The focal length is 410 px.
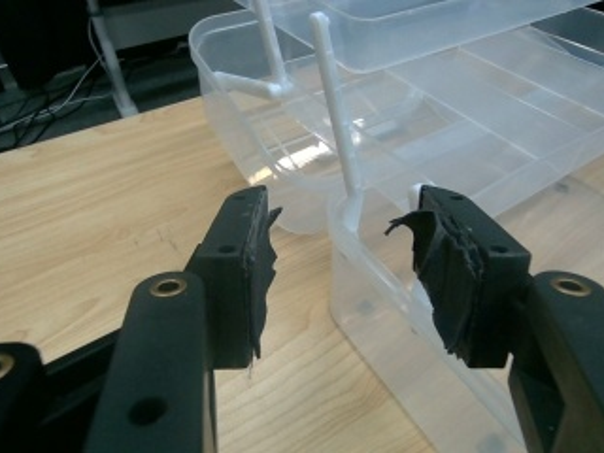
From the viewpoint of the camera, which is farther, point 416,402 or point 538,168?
point 416,402

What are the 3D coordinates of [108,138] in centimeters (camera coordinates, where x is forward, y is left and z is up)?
(46.2, 21.6, 9.8)

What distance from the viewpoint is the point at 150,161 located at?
17.06 inches

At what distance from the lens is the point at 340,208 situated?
9.15 inches

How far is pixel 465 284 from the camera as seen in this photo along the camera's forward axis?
0.274 feet

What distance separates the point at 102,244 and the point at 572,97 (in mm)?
388

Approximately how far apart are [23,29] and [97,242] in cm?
180.0

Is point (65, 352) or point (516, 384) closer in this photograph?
point (516, 384)

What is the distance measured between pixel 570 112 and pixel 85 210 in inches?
15.95

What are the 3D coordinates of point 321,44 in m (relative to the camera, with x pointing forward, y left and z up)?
(0.198, -0.010, 0.088)

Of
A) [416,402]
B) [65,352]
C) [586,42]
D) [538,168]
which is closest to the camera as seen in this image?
[538,168]

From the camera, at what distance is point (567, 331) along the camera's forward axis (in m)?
0.06

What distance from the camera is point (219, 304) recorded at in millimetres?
82

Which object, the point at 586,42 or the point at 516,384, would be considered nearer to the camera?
the point at 516,384

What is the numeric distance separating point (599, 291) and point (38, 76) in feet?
7.21

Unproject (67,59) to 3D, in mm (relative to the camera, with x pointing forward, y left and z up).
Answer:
(1821, 1034, 736)

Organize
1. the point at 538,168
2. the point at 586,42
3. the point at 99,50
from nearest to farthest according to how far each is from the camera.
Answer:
the point at 538,168 → the point at 586,42 → the point at 99,50

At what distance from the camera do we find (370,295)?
0.26m

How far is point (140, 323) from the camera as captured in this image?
6.6cm

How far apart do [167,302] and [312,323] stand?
9.36 inches

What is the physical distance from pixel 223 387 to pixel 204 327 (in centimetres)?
22.3

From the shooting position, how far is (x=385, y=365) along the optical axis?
275 mm

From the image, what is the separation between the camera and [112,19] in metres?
1.49
